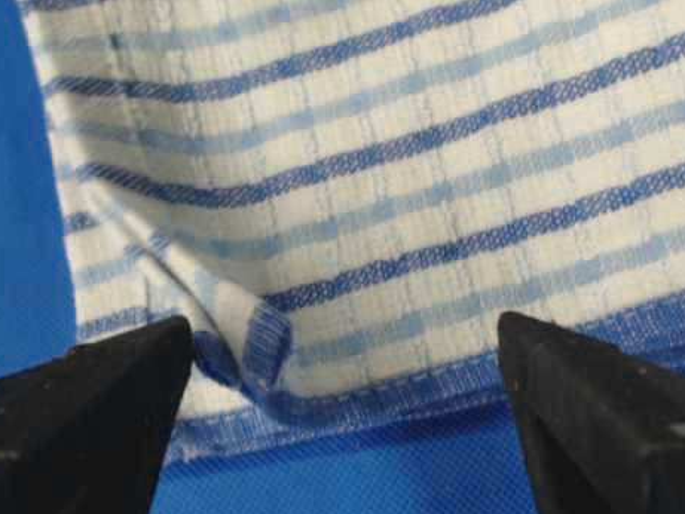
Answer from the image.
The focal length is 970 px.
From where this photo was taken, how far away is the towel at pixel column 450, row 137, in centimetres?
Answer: Its depth is about 21.2 centimetres.
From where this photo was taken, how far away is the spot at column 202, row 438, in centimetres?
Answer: Its depth is about 20.5 centimetres.
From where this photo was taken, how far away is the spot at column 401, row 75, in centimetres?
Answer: Its depth is about 21.8 centimetres.
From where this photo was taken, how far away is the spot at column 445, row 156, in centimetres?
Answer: Its depth is about 21.1 centimetres.
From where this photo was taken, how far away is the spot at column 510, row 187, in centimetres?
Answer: Its depth is about 20.7 centimetres.
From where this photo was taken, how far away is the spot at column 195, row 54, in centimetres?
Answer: Its depth is about 22.8 centimetres.
